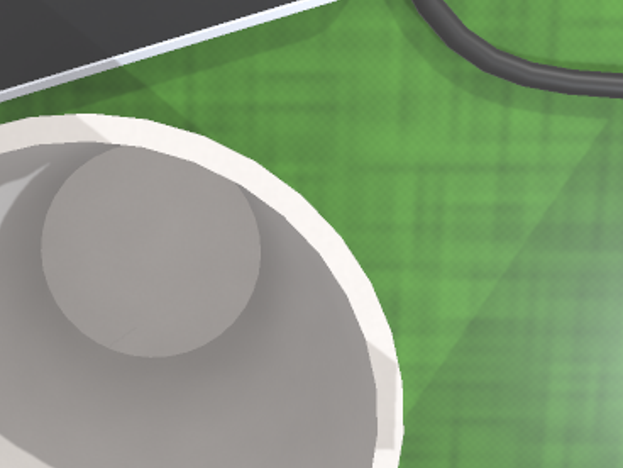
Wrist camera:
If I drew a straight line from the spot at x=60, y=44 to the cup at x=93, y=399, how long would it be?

Approx. 6.7 cm.

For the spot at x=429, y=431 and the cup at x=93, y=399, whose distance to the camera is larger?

The spot at x=429, y=431.

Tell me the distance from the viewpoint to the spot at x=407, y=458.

Approx. 21.4 cm.

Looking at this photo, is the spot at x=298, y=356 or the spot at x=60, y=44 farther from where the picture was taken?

The spot at x=60, y=44.

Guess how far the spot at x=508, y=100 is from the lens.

Approx. 19.9 cm.

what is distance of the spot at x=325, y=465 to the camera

Approx. 13.0 cm.

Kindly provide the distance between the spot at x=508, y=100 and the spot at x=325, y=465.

Approx. 9.6 cm.

